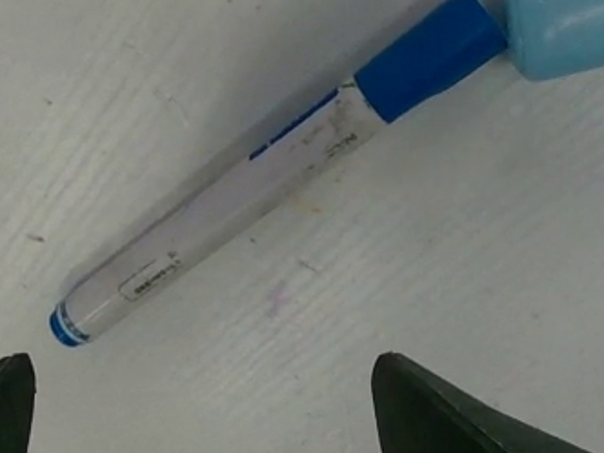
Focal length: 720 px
How wide is the blue cap near (455, 39) where the fingers would close on it? Reply in plain English. Answer: 0.016 m
How far into the scene is the blue cap near (455, 39), counting from the camera? Reply in plain English. Answer: 0.157 m or so.
